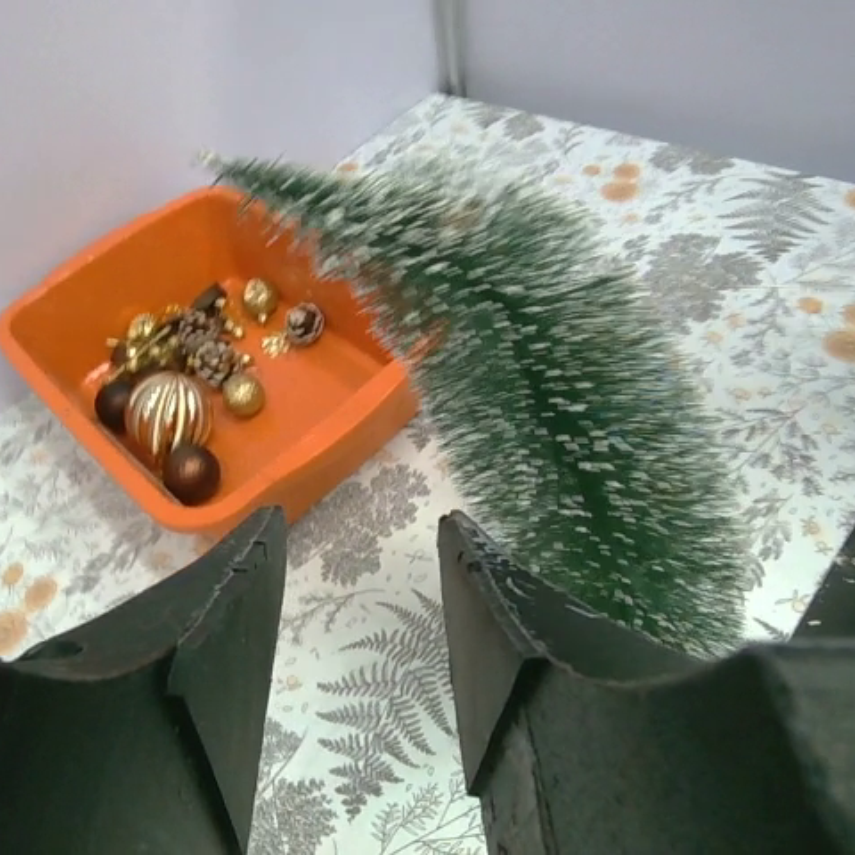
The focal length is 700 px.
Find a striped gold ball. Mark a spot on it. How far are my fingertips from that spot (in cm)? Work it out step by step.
Where the fingertips would meet: pixel (358, 524), depth ≈ 14.9 cm
Striped gold ball: pixel (170, 408), depth ≈ 58.7 cm
Ahead = object depth − fingertip depth = 58.7 − 14.9 = 43.8 cm
Right of the fingertips ≈ -16.5 cm
Down from the fingertips ≈ -4.1 cm
Distance = √(ahead² + right² + down²) = √(43.8² + (-16.5)² + (-4.1)²) = 47.0 cm
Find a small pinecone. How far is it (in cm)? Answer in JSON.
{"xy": [216, 360], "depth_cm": 66.1}
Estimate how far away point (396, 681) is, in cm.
47.4
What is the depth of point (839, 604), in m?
0.454
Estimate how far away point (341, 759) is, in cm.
44.8
